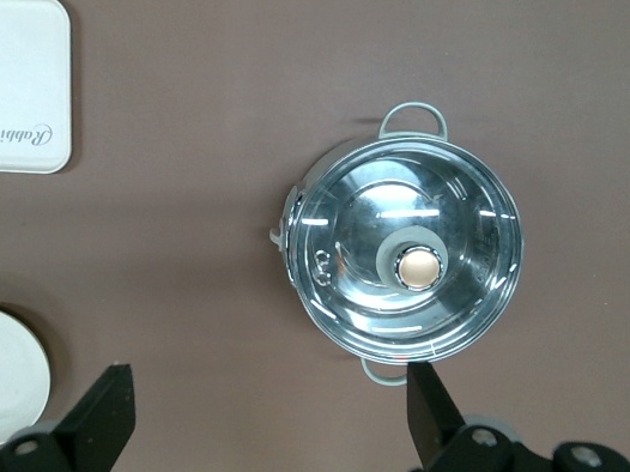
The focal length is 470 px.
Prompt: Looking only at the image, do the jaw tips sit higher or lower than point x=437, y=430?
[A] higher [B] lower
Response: A

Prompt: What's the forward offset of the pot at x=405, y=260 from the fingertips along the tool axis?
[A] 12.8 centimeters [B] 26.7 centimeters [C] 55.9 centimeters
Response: B

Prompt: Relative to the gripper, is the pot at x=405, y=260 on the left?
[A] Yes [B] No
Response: B

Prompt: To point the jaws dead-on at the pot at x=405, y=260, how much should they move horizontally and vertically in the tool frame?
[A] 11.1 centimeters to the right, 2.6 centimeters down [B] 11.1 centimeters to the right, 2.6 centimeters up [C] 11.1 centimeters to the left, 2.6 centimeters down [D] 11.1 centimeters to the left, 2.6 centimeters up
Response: A

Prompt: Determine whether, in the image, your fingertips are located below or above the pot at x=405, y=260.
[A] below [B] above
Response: A

